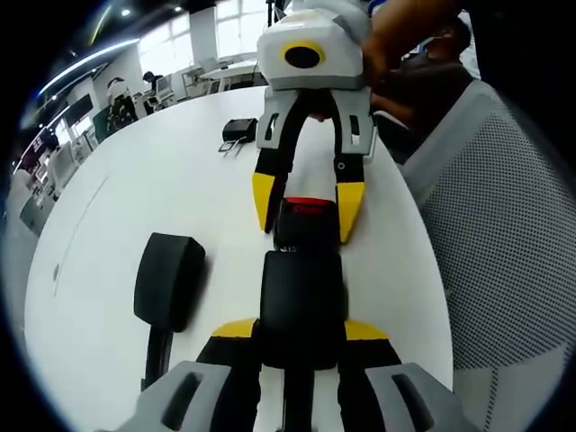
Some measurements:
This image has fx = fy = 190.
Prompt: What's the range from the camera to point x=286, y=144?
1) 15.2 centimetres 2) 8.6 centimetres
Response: 1) 15.2 centimetres

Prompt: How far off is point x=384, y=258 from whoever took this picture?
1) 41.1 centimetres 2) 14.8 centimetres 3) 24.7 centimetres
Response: 2) 14.8 centimetres

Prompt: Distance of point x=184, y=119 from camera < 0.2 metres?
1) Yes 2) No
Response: 2) No

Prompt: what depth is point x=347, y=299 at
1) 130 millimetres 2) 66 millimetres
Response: 1) 130 millimetres

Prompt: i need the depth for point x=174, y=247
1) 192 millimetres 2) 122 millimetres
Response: 2) 122 millimetres

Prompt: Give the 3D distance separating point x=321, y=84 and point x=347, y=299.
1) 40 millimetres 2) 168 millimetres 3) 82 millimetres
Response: 2) 168 millimetres

